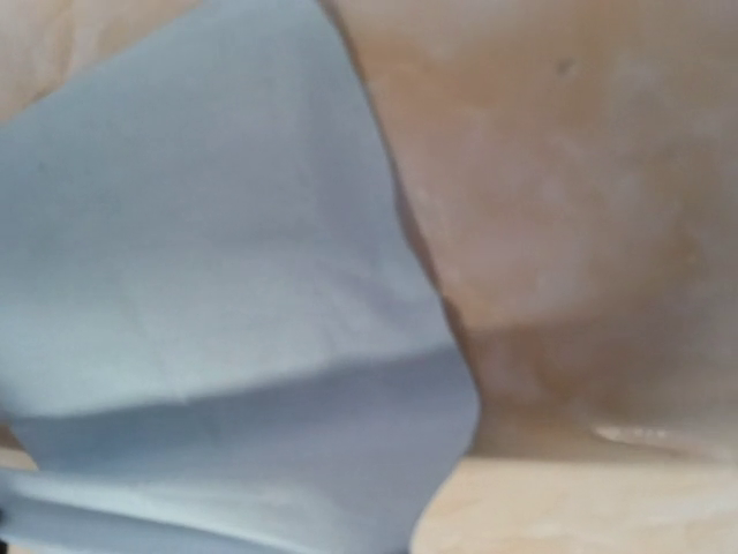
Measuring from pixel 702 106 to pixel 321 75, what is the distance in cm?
5.4

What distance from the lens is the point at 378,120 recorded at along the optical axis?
0.084m

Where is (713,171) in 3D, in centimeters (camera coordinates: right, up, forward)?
(4.9, 1.5, 7.4)

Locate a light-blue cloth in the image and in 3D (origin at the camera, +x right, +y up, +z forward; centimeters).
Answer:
(220, 290), at (-2.6, -0.2, 10.7)

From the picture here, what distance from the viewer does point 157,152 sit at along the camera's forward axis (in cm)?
9.7

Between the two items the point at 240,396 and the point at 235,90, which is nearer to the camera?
the point at 235,90

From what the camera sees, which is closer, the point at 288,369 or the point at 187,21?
the point at 187,21

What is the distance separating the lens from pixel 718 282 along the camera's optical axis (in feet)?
0.266

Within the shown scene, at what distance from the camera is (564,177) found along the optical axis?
0.081 m

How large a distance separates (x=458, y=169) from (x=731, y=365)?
0.182ft

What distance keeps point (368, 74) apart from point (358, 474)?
6.6cm

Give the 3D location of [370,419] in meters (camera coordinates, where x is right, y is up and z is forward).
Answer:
(0.001, -0.024, 0.097)

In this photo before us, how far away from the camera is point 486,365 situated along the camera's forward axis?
0.326 ft

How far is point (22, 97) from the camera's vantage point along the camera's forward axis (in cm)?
9.9

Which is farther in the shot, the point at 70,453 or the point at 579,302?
the point at 70,453

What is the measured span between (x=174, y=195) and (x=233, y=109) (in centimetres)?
2.0

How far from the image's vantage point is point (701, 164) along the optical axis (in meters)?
0.074

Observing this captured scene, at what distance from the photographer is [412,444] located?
9.7 cm
